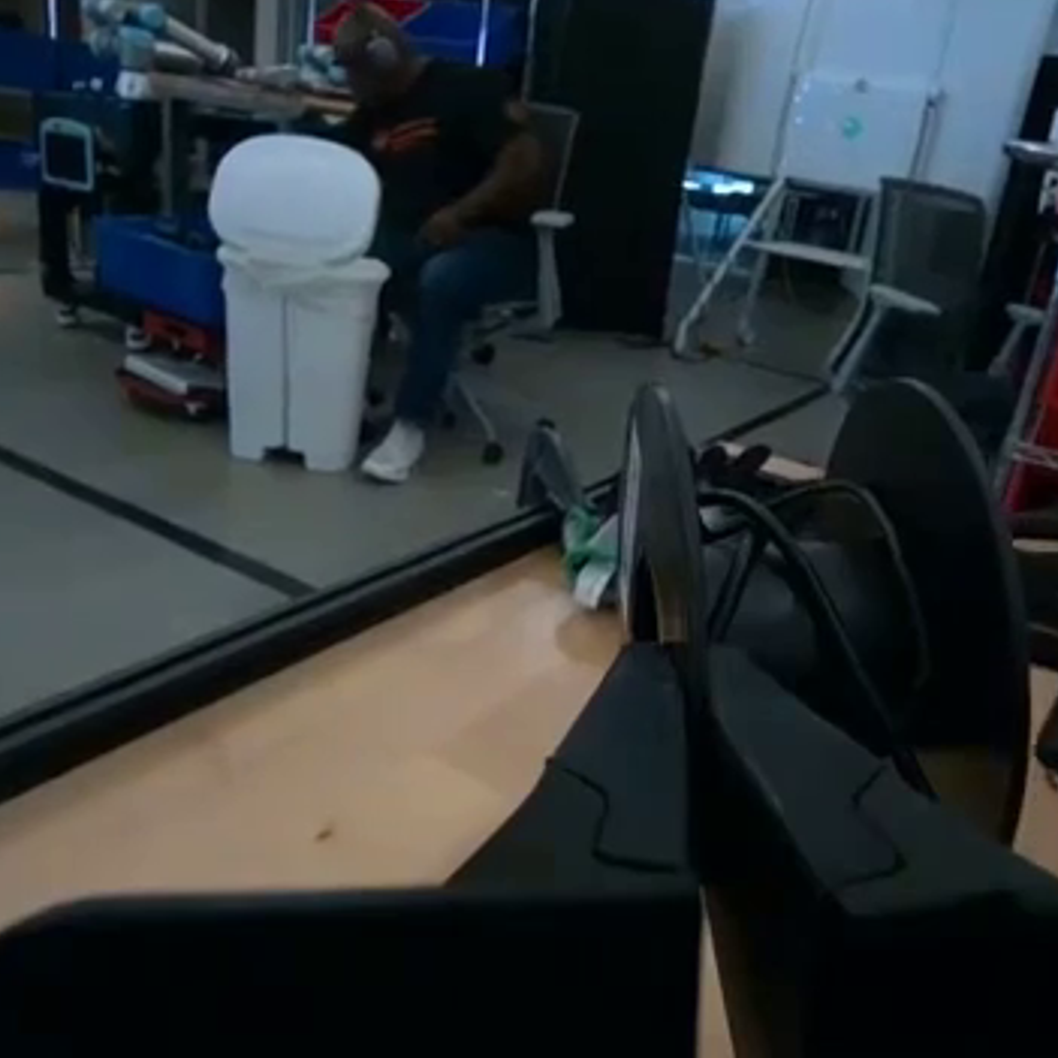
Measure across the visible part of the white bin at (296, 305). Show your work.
Actual size ≈ 52.6 cm
Edge pixels: (285, 448), (303, 271)
Size in pixels = √((303 − 285)² + (448 − 271)²) = 178 px
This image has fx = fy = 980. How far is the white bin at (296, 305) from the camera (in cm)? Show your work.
Distance from the camera = focal length × actual size ÷ size in pixels = 980 × 52.6 ÷ 178 = 289.6 cm
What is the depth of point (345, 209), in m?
2.582
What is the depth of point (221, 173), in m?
2.542
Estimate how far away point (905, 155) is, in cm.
440.5
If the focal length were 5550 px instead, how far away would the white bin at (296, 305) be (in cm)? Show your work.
Distance from the camera = focal length × actual size ÷ size in pixels = 5550 × 52.6 ÷ 178 = 1640.1 cm
